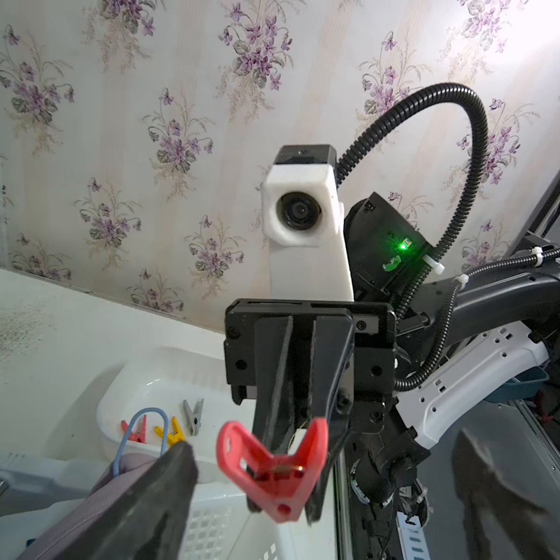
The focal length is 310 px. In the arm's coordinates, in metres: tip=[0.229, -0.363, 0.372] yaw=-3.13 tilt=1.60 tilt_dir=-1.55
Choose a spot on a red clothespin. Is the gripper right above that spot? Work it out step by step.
Red clothespin: pixel (281, 485)
Spot straight below the gripper: (323, 461)
Error right in the image ≈ -0.010 m
Error up in the image ≈ -0.001 m
Image right, in the arm's axes = (cos(yaw), sin(yaw)) = (cos(-3.13), sin(-3.13)) = (-1.000, -0.012)
Image up, in the arm's axes = (-sin(yaw), cos(yaw)) = (0.012, -1.000)
Move = error right * image right + error up * image up = -0.010 * (-1.000, -0.012) + (-0.001) * (0.012, -1.000) = (0.010, 0.001) m
New position = tip + move = (0.229, -0.363) + (0.010, 0.001) = (0.239, -0.362) m
Length of the move = sqrt(0.010^2 + 0.001^2) = 0.010 m
Lined up (within 0.02 m)? 0.010 < 0.02, so yes
